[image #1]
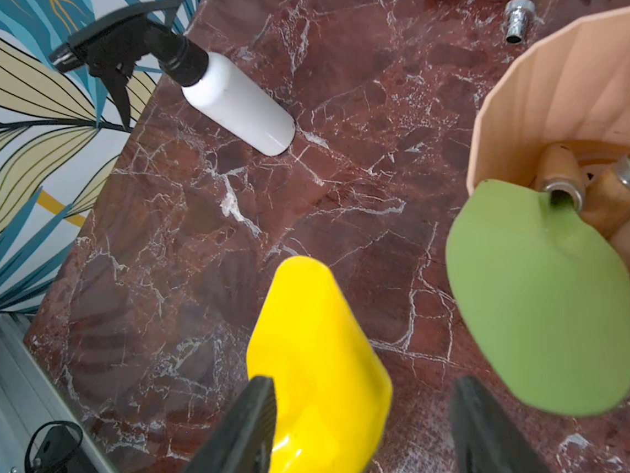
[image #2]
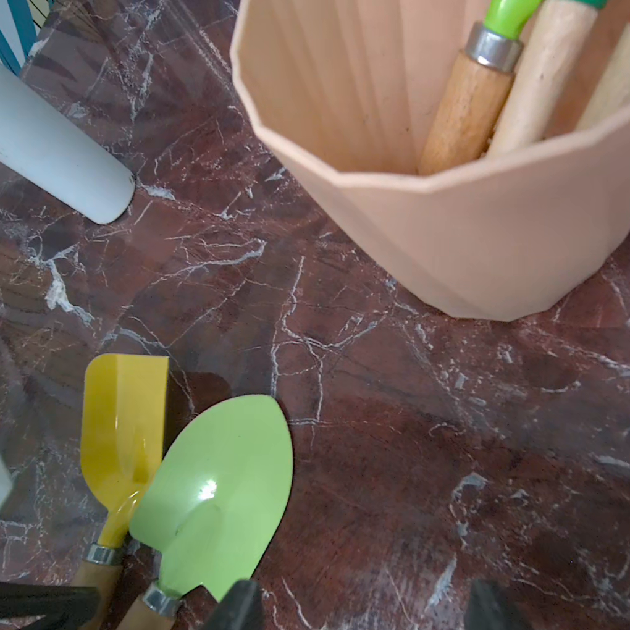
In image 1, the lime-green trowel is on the right.
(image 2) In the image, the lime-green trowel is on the left.
